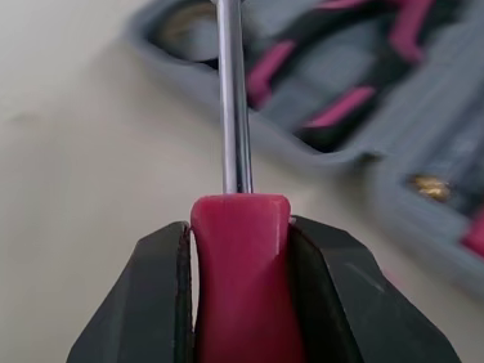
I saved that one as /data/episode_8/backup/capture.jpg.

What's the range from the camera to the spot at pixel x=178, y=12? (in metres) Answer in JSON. {"value_m": 0.225}
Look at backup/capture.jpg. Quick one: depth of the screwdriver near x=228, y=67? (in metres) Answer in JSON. {"value_m": 0.109}
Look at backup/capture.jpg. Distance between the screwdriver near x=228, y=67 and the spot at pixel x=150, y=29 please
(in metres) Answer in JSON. {"value_m": 0.122}
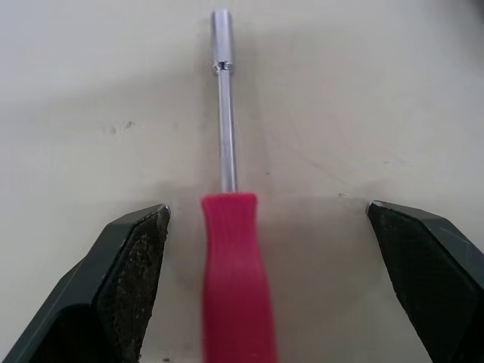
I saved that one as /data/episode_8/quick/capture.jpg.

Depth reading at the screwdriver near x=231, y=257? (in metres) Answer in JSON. {"value_m": 0.086}
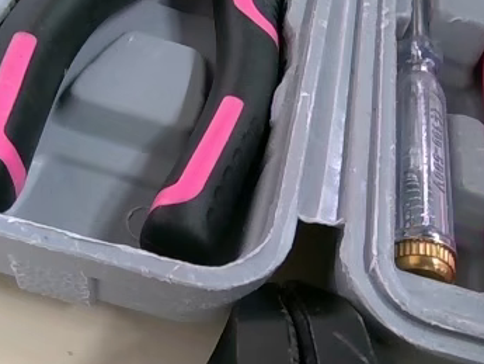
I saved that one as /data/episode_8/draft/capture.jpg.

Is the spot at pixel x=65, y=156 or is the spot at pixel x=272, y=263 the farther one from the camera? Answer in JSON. {"value": "spot at pixel x=65, y=156"}
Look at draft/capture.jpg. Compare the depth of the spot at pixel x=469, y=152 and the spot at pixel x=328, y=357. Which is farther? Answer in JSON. {"value": "spot at pixel x=469, y=152"}
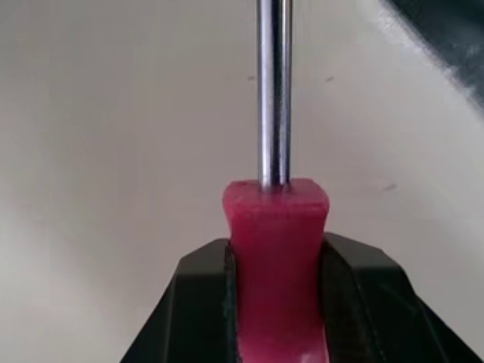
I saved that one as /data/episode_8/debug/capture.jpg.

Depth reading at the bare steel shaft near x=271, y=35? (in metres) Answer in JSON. {"value_m": 0.089}
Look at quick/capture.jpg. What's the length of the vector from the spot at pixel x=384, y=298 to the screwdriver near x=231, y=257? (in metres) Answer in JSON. {"value_m": 0.051}
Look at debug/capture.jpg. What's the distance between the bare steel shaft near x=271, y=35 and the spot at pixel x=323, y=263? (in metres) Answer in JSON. {"value_m": 0.039}
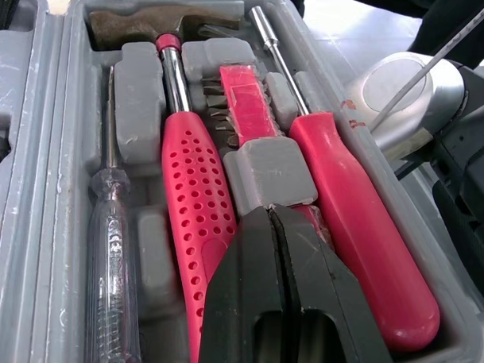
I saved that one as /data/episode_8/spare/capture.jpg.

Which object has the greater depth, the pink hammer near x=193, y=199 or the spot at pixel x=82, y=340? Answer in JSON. {"value": "pink hammer near x=193, y=199"}
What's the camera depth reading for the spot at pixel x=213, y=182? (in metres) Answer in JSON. {"value_m": 0.107}
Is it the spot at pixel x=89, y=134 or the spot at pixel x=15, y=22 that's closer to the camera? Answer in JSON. {"value": "spot at pixel x=89, y=134"}
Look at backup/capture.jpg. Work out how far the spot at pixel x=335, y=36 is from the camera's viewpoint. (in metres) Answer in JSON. {"value_m": 0.219}
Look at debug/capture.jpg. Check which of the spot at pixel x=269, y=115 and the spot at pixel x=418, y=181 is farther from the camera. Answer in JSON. {"value": "spot at pixel x=418, y=181"}
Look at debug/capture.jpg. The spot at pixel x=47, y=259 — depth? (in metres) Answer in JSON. {"value_m": 0.147}
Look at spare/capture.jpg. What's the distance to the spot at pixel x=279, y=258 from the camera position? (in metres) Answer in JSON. {"value_m": 0.071}
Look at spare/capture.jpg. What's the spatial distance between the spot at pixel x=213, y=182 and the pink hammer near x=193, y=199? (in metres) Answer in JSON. {"value_m": 0.010}
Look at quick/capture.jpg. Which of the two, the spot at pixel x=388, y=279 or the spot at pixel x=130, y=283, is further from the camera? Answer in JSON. {"value": "spot at pixel x=388, y=279"}
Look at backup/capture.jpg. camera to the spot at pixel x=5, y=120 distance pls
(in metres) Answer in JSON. {"value_m": 0.217}
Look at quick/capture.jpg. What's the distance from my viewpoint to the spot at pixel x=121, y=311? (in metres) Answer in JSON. {"value_m": 0.063}
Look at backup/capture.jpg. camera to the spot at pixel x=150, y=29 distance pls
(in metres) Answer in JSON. {"value_m": 0.218}
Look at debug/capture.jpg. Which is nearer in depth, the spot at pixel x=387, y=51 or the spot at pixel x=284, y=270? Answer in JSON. {"value": "spot at pixel x=284, y=270"}
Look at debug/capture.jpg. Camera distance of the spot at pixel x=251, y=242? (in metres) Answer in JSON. {"value_m": 0.090}
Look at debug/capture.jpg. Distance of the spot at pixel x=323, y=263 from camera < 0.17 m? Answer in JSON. {"value": true}
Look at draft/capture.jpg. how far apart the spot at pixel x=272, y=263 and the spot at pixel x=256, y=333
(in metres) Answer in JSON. {"value_m": 0.010}
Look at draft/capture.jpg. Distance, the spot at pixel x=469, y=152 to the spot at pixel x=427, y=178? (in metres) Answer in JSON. {"value_m": 0.021}
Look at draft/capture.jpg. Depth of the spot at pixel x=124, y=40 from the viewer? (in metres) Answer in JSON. {"value_m": 0.118}
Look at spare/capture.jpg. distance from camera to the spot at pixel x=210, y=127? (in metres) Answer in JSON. {"value_m": 0.129}
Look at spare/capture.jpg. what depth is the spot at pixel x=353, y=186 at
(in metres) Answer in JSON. {"value_m": 0.109}
